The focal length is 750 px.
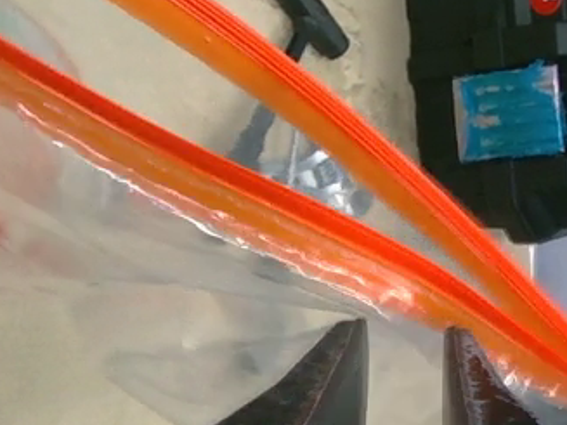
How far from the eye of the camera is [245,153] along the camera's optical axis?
0.494m

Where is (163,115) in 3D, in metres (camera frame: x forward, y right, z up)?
(0.463, -0.067, 0.057)

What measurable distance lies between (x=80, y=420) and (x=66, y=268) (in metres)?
0.080

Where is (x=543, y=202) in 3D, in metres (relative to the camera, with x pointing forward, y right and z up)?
(0.544, 0.197, 0.008)

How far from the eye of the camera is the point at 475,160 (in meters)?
0.572

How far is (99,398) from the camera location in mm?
426

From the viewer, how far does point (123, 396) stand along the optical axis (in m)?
0.436

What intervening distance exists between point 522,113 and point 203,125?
23.3 centimetres

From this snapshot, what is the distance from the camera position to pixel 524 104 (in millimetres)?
538

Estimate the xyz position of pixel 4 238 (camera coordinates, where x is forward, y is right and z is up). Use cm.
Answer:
(39.2, -13.0, -1.3)

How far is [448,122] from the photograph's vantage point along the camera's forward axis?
59.8 centimetres

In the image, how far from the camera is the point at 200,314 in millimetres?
464

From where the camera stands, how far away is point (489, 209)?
1.885ft

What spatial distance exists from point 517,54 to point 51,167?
1.098ft

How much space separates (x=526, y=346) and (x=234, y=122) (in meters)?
0.358

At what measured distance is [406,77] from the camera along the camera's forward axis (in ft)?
2.102

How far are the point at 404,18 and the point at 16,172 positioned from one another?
37.2 centimetres
